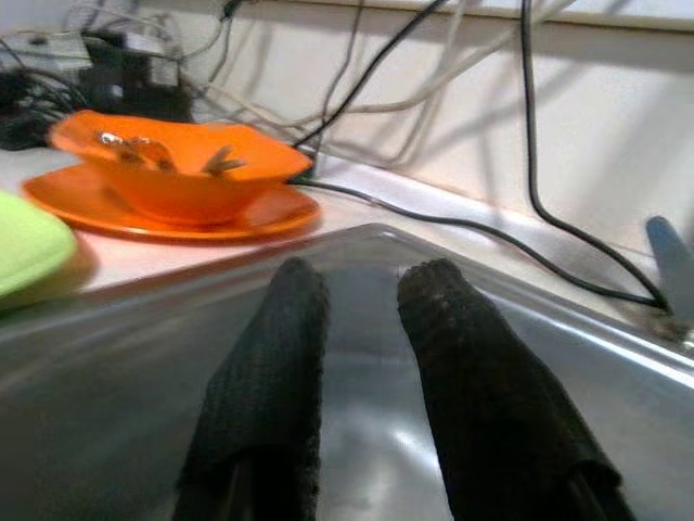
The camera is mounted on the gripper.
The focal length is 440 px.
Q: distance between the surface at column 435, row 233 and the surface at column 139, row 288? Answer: about 28.0 cm
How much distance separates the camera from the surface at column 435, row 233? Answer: about 43.2 cm
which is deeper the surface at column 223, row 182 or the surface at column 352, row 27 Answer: the surface at column 352, row 27
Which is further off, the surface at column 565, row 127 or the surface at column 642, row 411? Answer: the surface at column 565, row 127
